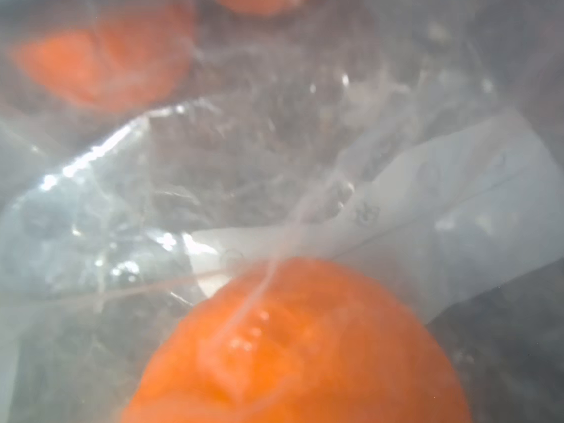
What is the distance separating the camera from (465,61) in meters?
0.132

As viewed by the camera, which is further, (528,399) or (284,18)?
(284,18)

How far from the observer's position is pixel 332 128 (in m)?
0.135

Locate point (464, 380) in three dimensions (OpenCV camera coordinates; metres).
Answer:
(0.060, 0.052, 0.102)

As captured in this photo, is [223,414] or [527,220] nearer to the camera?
[223,414]

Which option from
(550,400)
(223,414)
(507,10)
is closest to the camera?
(223,414)

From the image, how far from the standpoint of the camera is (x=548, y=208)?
0.110 m

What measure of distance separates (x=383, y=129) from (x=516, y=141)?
1.83 inches

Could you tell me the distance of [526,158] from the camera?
11.6 centimetres

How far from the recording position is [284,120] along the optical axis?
0.460ft

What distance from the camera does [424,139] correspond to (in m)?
0.126

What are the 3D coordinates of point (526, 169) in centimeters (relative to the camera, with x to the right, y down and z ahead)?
(8.6, -1.3, 11.5)

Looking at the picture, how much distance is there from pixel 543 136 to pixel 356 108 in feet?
0.219

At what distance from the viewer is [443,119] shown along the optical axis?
127 millimetres

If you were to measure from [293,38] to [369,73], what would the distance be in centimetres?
3.5

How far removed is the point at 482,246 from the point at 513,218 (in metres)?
0.014

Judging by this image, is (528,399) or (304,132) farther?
(304,132)

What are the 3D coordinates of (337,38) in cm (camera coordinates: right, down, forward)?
(2.4, -6.6, 14.5)

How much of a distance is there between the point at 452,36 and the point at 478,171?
5.3 centimetres

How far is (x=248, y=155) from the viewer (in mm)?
140

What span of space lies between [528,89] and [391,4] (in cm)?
6.2

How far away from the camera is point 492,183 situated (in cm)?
11.6

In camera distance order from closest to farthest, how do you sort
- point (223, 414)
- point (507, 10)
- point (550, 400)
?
point (223, 414)
point (550, 400)
point (507, 10)
